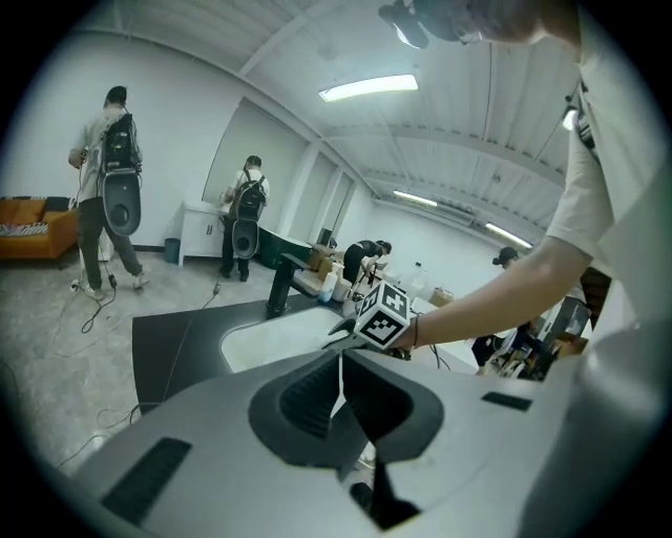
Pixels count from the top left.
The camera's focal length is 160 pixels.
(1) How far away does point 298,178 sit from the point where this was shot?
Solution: Estimated at 3004 millimeters.
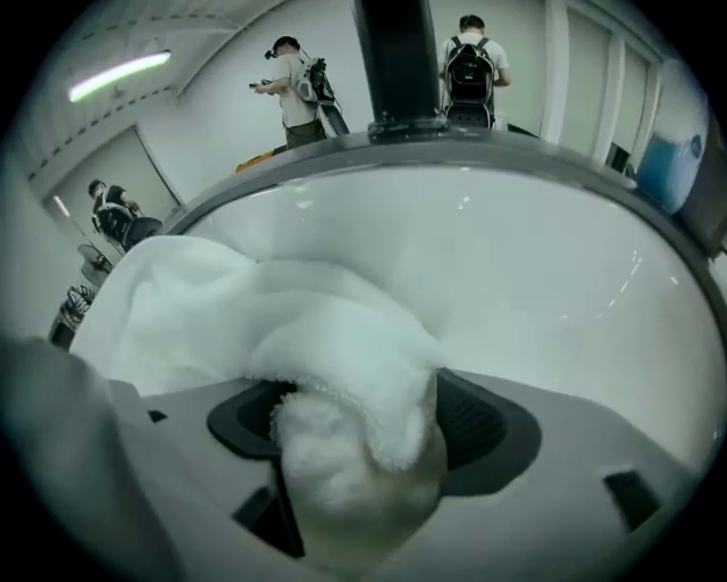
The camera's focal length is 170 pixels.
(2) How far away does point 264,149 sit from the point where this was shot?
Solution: Estimated at 2331 millimeters.
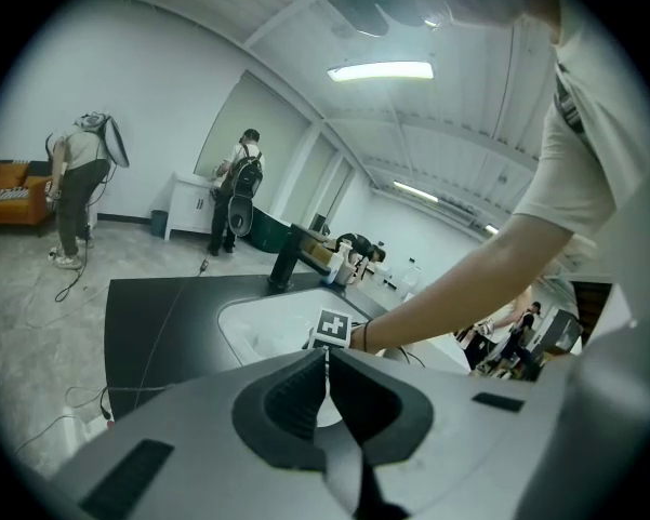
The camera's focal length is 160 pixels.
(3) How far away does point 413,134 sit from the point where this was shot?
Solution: Estimated at 2213 millimeters.
